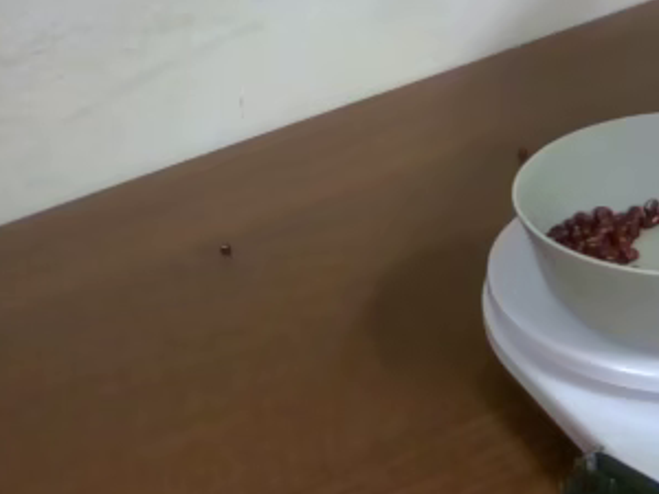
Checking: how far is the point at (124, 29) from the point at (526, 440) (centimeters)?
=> Roughly 43.5 cm.
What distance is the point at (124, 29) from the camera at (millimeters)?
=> Roughly 557 mm.
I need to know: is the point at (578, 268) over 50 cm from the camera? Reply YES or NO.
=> NO.
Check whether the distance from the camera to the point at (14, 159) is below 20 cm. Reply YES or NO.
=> NO.
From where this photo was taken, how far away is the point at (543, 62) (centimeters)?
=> Roughly 63.1 cm.
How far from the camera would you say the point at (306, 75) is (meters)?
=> Roughly 0.623 m.
